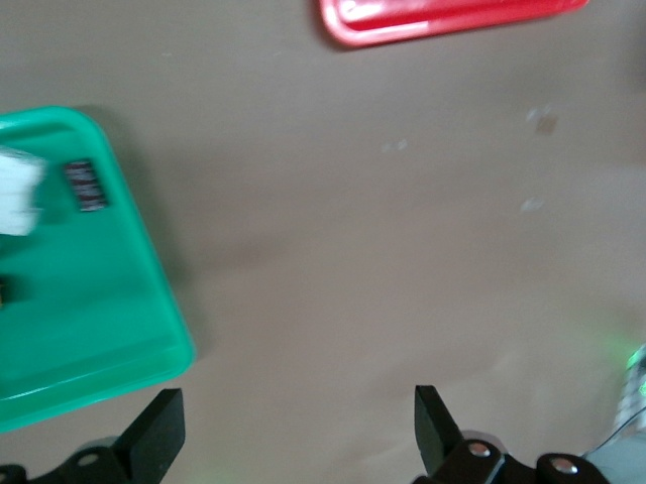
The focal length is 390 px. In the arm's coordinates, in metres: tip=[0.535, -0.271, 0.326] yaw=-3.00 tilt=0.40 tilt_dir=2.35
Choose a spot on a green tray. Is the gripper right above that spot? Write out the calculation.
Green tray: pixel (93, 330)
Going straight down, the gripper lands at: (248, 193)
Error right in the picture ≈ -0.202 m
Error up in the picture ≈ -0.153 m
Picture right, in the arm's axes = (cos(yaw), sin(yaw)) = (cos(-3.00), sin(-3.00)) = (-0.990, -0.141)
Picture up, in the arm's axes = (-sin(yaw), cos(yaw)) = (0.141, -0.990)
Move = error right * picture right + error up * picture up = -0.202 * (-0.990, -0.141) + (-0.153) * (0.141, -0.990) = (0.178, 0.180) m
Target = tip + move = (0.535, -0.271) + (0.178, 0.180) = (0.713, -0.091) m
Length of the move = sqrt(0.178^2 + 0.180^2) = 0.253 m
Lined up (within 0.02 m)? 0.253 >= 0.02, so no
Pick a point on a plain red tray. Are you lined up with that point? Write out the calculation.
Plain red tray: pixel (357, 22)
Going straight down, the gripper lands at: (248, 193)
Error right in the picture ≈ 0.133 m
Error up in the picture ≈ 0.179 m
Picture right, in the arm's axes = (cos(yaw), sin(yaw)) = (cos(-3.00), sin(-3.00)) = (-0.990, -0.141)
Picture up, in the arm's axes = (-sin(yaw), cos(yaw)) = (0.141, -0.990)
Move = error right * picture right + error up * picture up = 0.133 * (-0.990, -0.141) + 0.179 * (0.141, -0.990) = (-0.106, -0.196) m
Target = tip + move = (0.535, -0.271) + (-0.106, -0.196) = (0.429, -0.467) m
Length of the move = sqrt((-0.106)^2 + (-0.196)^2) = 0.223 m
Lined up (within 0.02 m)? 0.223 >= 0.02, so no
